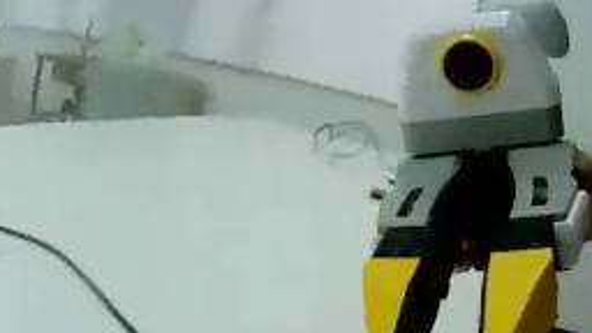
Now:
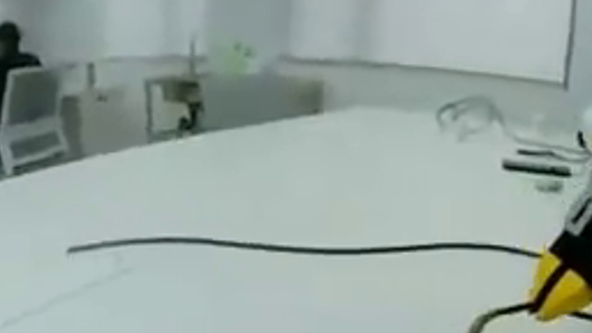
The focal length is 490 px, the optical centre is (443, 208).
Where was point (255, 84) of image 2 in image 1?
[141, 75]
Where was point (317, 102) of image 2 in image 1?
[199, 104]
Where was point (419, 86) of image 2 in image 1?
[303, 101]
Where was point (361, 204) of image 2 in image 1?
[221, 219]
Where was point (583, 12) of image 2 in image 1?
hidden
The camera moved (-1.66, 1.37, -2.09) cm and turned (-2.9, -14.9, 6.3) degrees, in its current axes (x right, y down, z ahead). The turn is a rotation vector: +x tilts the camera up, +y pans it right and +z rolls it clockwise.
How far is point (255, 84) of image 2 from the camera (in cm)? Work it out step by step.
Match in image 1: (141, 75)
Lens distortion: too large to triangulate
Depth by eye ≈ 176.5 cm
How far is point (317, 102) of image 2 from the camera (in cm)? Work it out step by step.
Match in image 1: (199, 104)
Lens distortion: too large to triangulate
Depth by eye ≈ 299.5 cm
